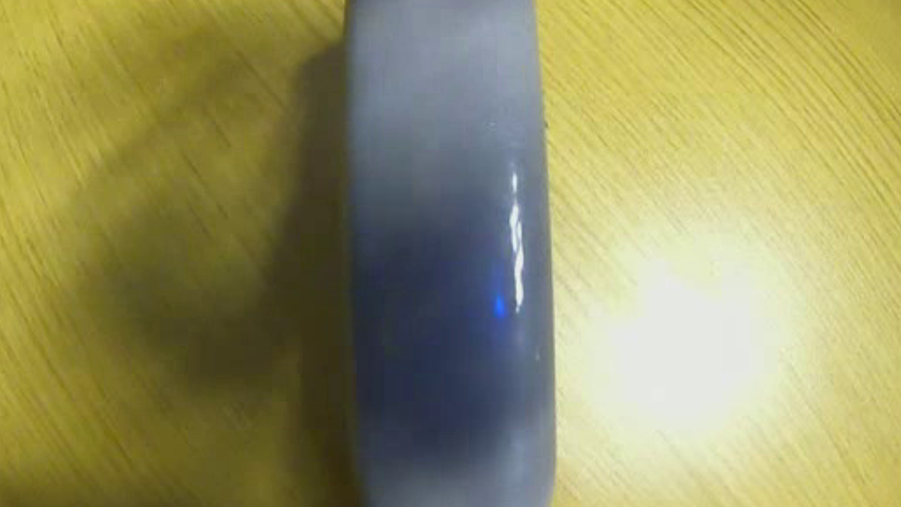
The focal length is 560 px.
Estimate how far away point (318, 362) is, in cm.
14.4
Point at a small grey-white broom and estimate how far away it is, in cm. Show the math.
Location: (446, 241)
Edge pixels: (353, 410), (553, 403)
Apparent size = √((553 - 353)² + (410 - 403)²) = 200 px
Actual size ≈ 3.4 cm
Depth = focal length × actual size / apparent size = 560 × 3.4 / 200 = 9.5 cm
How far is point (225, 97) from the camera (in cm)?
14.1
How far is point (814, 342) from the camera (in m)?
0.151
